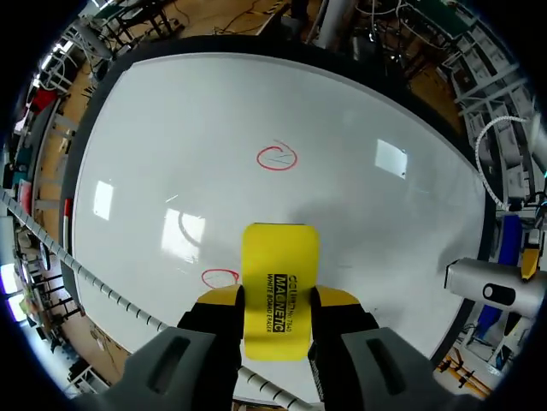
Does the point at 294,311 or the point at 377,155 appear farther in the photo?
the point at 377,155

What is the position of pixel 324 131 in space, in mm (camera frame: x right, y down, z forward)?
(56, -94, 198)

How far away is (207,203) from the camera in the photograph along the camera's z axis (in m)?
0.193

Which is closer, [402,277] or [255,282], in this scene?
[255,282]

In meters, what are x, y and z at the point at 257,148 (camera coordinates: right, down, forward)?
(-0.023, -0.069, 0.195)

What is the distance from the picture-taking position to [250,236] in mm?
102

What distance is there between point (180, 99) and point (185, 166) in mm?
106

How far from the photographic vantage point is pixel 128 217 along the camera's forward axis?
188 millimetres

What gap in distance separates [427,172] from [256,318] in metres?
0.294

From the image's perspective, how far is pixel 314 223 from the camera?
0.197 m

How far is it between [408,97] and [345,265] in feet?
0.980

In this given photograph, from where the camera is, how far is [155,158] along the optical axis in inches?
7.50

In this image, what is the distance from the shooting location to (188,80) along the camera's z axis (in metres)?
0.193

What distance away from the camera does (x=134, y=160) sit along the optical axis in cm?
18.9

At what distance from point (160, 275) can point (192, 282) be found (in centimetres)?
5.1

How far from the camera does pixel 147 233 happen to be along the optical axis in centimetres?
19.0

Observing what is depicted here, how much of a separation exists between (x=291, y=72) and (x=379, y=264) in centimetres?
28.4

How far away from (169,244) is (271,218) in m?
0.131

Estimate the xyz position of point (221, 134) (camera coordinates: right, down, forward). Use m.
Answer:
(-0.067, -0.090, 0.194)

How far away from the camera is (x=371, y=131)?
0.200 m

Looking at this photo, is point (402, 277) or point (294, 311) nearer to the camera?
point (294, 311)
